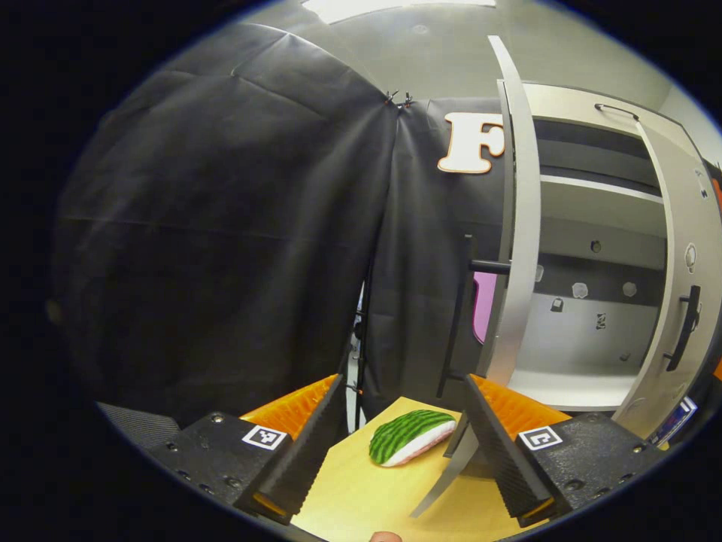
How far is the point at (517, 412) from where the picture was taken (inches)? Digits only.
2.9
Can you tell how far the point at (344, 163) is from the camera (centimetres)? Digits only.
56.2
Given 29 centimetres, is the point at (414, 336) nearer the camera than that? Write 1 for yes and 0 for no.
0
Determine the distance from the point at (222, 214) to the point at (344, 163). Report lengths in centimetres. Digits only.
34.5
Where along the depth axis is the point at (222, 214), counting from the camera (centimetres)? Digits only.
35.5
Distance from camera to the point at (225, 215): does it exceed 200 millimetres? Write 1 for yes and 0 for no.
1
